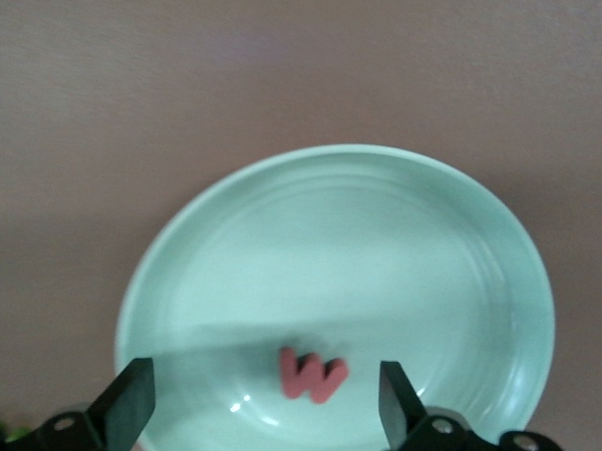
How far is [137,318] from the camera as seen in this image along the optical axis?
0.545ft

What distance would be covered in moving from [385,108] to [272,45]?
0.189 ft

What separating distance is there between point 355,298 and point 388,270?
0.021m

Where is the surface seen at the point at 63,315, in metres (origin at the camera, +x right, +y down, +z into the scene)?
(-0.118, 0.045, 0.189)

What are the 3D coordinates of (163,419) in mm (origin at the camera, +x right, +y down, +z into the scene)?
(-67, 94, 184)

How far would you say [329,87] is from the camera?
174mm

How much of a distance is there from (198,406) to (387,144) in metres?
0.161

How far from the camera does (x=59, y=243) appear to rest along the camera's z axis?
0.181 m

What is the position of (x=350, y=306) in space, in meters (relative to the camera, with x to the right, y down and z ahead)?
(0.025, 0.040, 0.192)

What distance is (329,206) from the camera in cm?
17.9

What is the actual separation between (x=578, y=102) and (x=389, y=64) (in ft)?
0.301

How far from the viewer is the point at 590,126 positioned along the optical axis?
0.607 feet

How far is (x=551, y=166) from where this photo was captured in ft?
0.617

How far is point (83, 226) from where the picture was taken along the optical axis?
0.180 metres

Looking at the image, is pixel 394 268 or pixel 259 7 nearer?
pixel 259 7

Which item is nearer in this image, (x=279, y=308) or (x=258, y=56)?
(x=258, y=56)

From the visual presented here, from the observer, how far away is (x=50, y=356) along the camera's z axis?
194mm

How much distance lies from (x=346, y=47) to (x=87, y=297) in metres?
0.170

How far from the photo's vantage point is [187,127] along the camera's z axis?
17.4cm

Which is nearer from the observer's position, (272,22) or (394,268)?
(272,22)

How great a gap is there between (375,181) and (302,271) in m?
0.054
